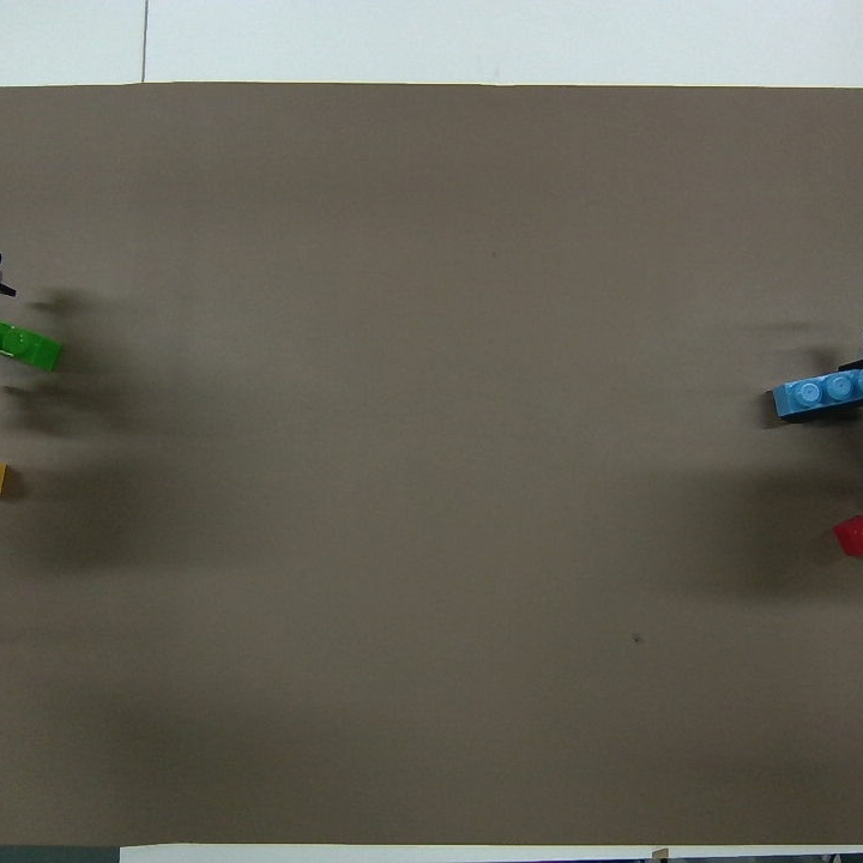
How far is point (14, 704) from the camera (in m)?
0.822
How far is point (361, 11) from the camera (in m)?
0.914
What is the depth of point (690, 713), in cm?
82.2
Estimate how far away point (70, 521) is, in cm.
84.2
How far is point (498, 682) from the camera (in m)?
0.832
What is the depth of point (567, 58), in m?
0.911
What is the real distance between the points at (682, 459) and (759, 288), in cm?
20.4
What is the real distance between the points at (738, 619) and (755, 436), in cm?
18.8
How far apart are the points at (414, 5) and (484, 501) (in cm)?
55.8
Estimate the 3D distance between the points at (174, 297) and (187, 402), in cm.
11.3
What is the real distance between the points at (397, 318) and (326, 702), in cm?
40.2
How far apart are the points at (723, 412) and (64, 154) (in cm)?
75.9
